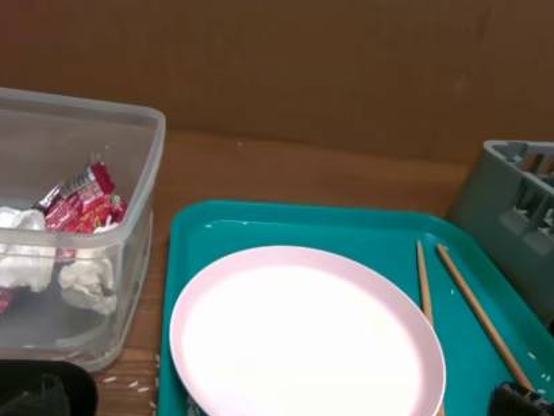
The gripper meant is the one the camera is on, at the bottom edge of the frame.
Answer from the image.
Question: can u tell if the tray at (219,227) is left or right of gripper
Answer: left

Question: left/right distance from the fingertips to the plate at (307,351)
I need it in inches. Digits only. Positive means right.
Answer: +0.8

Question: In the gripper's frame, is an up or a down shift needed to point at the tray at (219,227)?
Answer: down

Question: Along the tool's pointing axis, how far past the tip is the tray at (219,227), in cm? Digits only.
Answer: 31.0

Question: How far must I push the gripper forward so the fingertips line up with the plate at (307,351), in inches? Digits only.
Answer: 6.8

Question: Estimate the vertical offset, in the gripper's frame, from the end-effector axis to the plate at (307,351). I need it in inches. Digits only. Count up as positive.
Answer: -5.2

